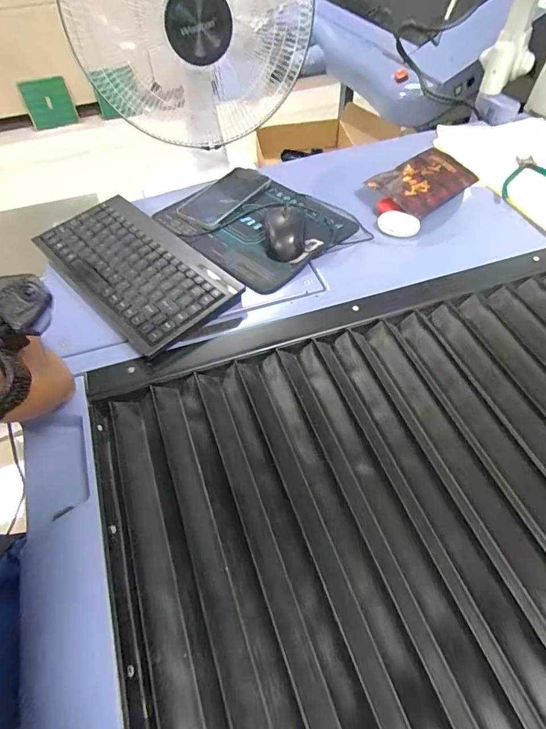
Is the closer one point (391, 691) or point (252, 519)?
point (391, 691)

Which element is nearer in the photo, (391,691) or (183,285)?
(391,691)

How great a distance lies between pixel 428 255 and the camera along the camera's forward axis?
1.923 ft

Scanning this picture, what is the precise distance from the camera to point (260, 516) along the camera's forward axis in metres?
0.39

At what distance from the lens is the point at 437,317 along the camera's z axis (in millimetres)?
527

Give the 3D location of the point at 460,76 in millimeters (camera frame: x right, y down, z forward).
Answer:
(580, -889, 1285)

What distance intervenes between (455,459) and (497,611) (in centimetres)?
13.1

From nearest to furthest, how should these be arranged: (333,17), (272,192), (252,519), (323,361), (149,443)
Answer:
(252,519), (149,443), (323,361), (272,192), (333,17)

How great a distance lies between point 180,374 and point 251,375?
0.263 feet

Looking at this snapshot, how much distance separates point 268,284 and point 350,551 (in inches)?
13.32

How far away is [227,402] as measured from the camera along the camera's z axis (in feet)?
1.50

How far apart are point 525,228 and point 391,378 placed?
359mm

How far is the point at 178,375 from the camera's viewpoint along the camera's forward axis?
46.9cm

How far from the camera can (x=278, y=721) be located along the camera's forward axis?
0.977ft

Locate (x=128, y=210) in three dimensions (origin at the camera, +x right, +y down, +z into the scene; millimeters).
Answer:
(-217, -230, 622)

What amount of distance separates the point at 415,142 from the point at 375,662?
2.563 ft

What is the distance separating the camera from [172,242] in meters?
0.56

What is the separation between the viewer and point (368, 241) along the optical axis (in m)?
0.61

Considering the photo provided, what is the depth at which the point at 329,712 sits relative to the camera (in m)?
0.30

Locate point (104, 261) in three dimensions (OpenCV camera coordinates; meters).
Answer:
(-0.224, -0.137, 0.552)

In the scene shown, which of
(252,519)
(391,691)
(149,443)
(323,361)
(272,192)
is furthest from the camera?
(272,192)

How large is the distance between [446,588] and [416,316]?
30.4 centimetres

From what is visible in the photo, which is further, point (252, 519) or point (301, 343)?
point (301, 343)
